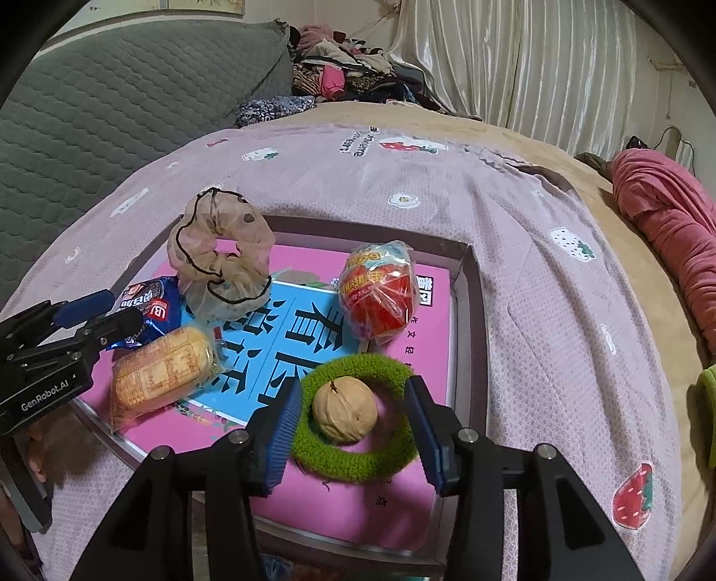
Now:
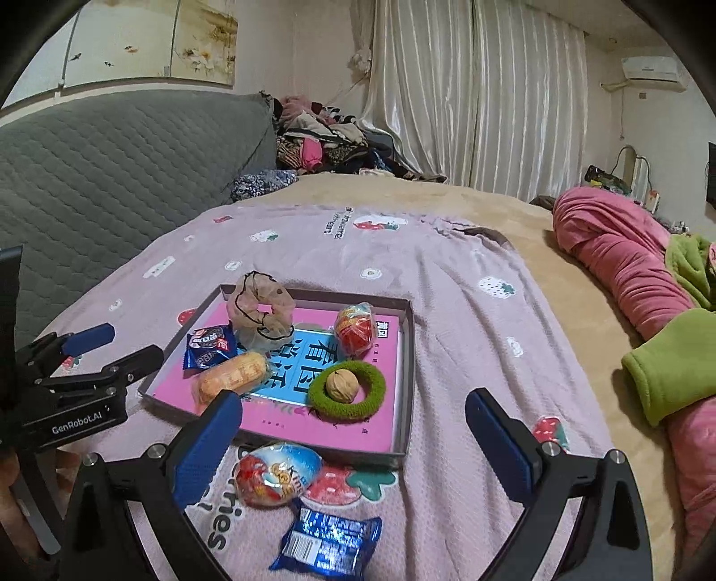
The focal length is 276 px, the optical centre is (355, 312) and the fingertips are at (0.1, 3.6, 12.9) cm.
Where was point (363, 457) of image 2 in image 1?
[370, 564]
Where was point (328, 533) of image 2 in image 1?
out of view
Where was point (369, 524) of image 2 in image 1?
out of view
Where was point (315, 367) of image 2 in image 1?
[301, 356]
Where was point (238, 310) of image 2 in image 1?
[181, 252]
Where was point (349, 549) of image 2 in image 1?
out of view
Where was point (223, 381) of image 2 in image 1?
[142, 383]
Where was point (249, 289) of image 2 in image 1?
[201, 217]
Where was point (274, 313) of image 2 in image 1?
[240, 255]
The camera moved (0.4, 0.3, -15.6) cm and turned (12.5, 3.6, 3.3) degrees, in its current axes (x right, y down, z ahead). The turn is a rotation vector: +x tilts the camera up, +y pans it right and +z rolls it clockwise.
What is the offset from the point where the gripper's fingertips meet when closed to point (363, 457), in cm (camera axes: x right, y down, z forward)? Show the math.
Match in image 1: (370, 564)
Lens distortion: too large to triangulate
Estimated depth ≈ 21.3 cm
Right of the camera ≈ 0.7 cm
Down from the camera ≈ 12.5 cm
Offset = (right, down, depth) - fingertips = (0.7, 12.5, 21.3) - (0.1, 3.6, 12.9) = (0.6, 8.9, 8.4) cm
Between the fingers? no
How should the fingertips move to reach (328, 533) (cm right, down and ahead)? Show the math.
Match in image 1: out of view, so can't triangulate
Estimated depth ≈ 15.1 cm
Right of the camera ≈ -1.9 cm
Down from the camera ≈ 16.1 cm
Offset = (right, down, depth) - fingertips = (-1.9, 16.1, 15.1) - (0.1, 3.6, 12.9) = (-2.0, 12.5, 2.2) cm
Between the fingers? no
